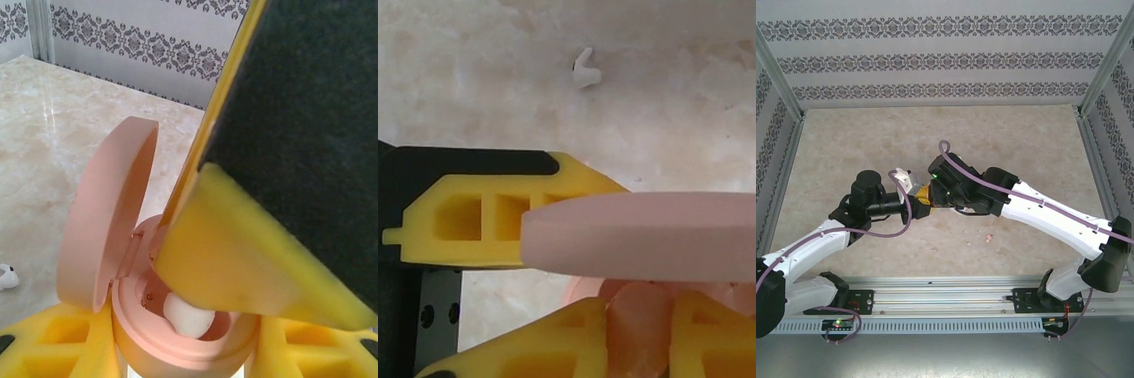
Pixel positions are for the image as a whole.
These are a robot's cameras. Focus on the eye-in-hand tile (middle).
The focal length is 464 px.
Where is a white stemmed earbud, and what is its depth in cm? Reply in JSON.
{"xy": [585, 68], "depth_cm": 35.3}
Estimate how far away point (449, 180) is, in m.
0.102
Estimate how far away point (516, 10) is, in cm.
39.7
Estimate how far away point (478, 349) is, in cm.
6.9
